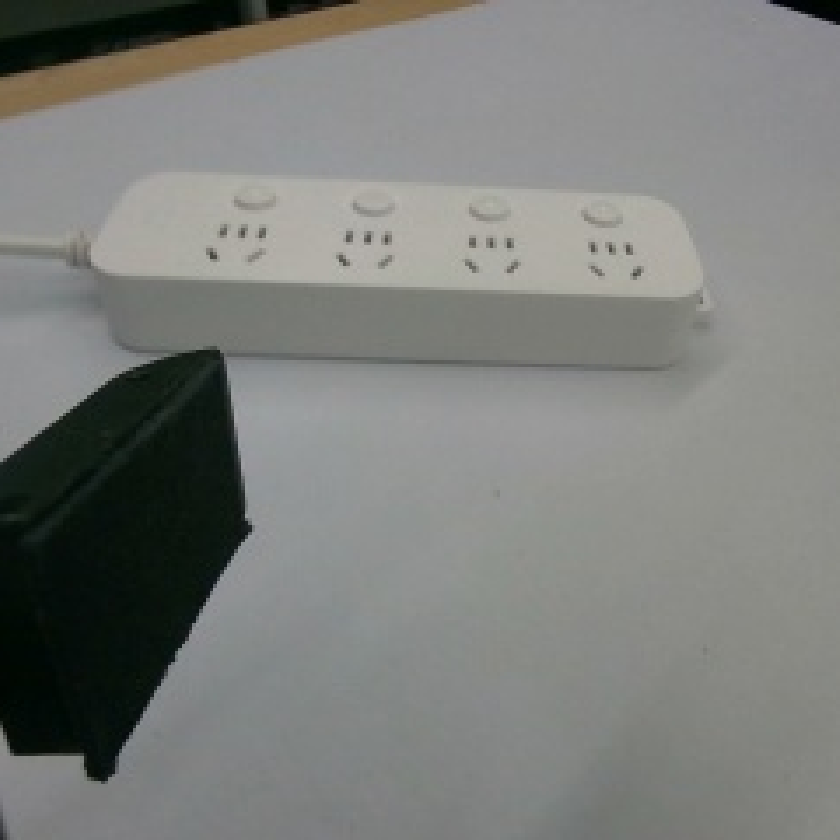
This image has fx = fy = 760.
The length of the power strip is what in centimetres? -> 19.9cm
